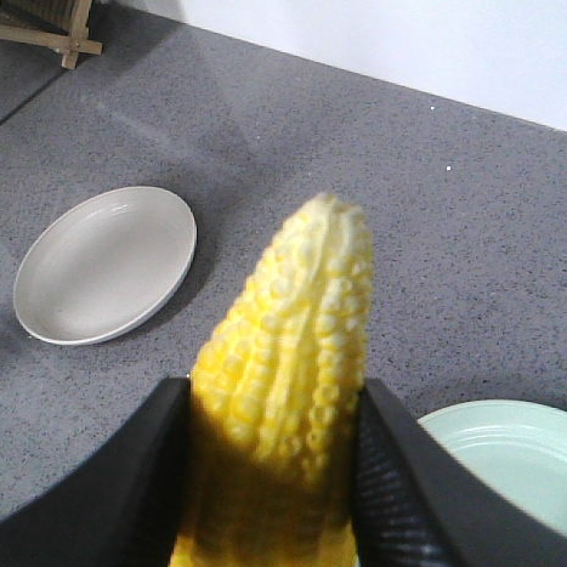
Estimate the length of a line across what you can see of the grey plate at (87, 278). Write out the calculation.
Real span: about 19.7 cm
Edges: (19, 321), (192, 213)
Span in the image = sqrt((192 - 19)^2 + (321 - 213)^2) = 204 px
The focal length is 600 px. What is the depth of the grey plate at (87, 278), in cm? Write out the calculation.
Distance = focal length * real span / span in the image = 600 * 19.7 / 204 = 57.9 cm
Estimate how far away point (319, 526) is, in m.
0.100
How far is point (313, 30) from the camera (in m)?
0.709
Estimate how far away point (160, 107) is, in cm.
76.5
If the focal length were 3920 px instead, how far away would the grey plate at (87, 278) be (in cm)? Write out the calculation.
Distance = focal length * real span / span in the image = 3920 * 19.7 / 204 = 378.5 cm
